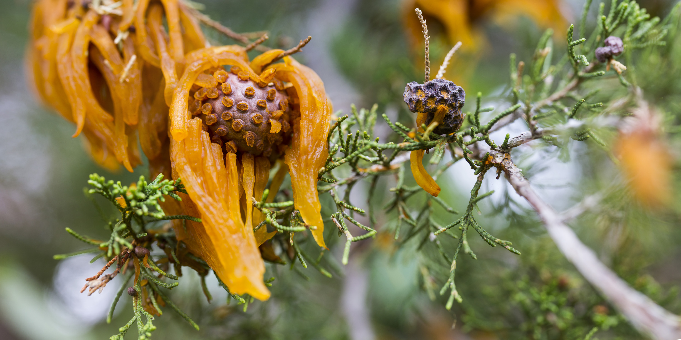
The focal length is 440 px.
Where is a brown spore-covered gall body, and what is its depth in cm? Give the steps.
Location: (243, 112)
Edge pixels: (195, 83), (287, 135)
Apparent size = √((287 − 195)² + (135 − 83)²) = 106 px
Physical size ≈ 1.7 cm
Depth = focal length × physical size ÷ apparent size = 440 × 1.7 ÷ 106 = 7.1 cm
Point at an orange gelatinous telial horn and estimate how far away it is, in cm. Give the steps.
Location: (306, 140)
Edge pixels: (302, 65), (317, 243)
Apparent size = √((317 − 302)² + (243 − 65)²) = 179 px
Physical size ≈ 2.9 cm
Depth = focal length × physical size ÷ apparent size = 440 × 2.9 ÷ 179 = 7.1 cm
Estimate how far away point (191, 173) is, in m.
0.068
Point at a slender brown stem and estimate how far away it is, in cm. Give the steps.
Location: (425, 43)
Edge pixels: (420, 9), (429, 79)
Apparent size = √((429 − 420)² + (79 − 9)²) = 71 px
Physical size ≈ 1.1 cm
Depth = focal length × physical size ÷ apparent size = 440 × 1.1 ÷ 71 = 6.8 cm
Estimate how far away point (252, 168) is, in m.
0.074
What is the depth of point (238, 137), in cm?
7.2
